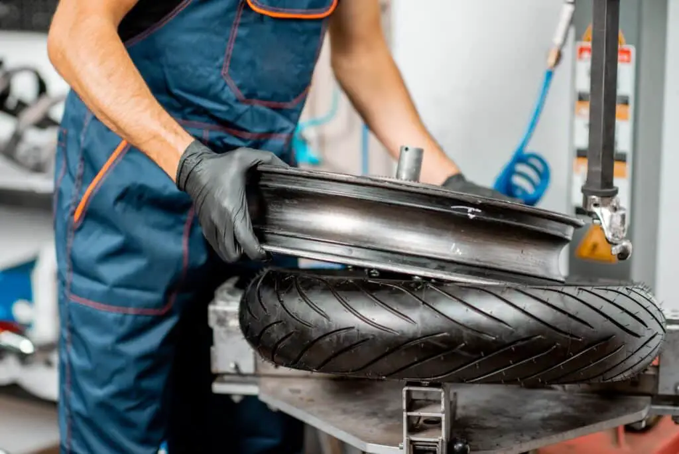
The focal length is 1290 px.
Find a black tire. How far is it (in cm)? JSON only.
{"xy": [451, 328], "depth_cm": 173.0}
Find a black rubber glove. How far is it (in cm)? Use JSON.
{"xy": [223, 196], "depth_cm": 179.5}
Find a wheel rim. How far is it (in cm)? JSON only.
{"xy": [406, 228], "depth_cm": 177.2}
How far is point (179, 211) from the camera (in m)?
2.192
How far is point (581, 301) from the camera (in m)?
1.755
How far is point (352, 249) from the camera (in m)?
1.783
